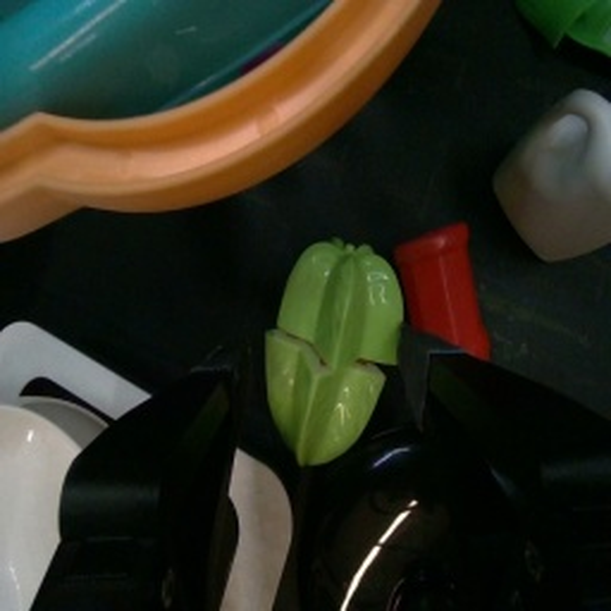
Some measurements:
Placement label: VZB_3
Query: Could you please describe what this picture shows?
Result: The picture shows a black gripper above a dark surface, reaching towards a green, ribbed object in two pieces, with red, white, orange and teal items around it.
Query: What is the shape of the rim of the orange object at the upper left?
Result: The visible rim of the orange object is curved, with a notch along its outline.
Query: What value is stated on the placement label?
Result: VZB_3
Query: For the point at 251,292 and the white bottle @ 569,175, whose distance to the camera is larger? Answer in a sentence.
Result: That's the point at 251,292.
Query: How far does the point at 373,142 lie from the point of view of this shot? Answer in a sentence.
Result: It's roughly 17.2 centimetres from the lens.
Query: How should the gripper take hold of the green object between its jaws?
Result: Gently, holding both pieces together.
